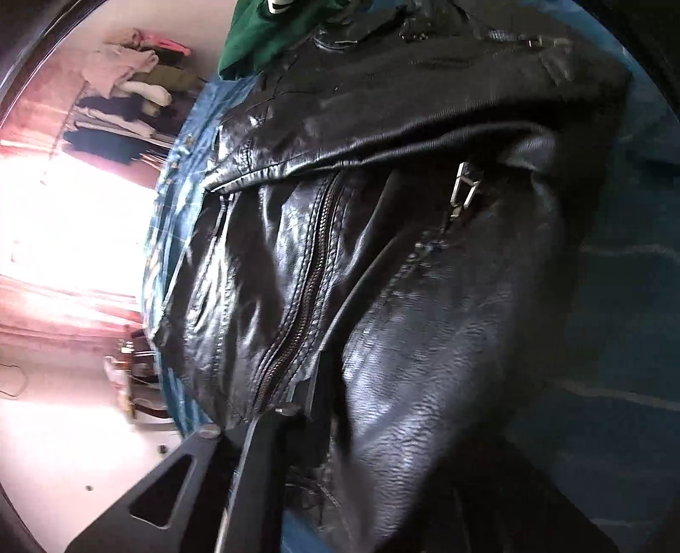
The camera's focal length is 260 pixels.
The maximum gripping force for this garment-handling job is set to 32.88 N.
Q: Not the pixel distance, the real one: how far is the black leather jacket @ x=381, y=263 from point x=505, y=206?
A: 6.2 cm
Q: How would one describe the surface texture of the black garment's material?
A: Shiny, creased and finely wrinkled
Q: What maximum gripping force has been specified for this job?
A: 32.88 N
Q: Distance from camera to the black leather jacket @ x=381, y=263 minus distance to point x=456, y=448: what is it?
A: 4.6 cm
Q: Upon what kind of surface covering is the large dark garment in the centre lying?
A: On a blue cloth with pale lines
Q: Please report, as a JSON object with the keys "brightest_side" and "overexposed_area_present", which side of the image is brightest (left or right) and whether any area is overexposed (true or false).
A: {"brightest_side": "left", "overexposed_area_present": true}
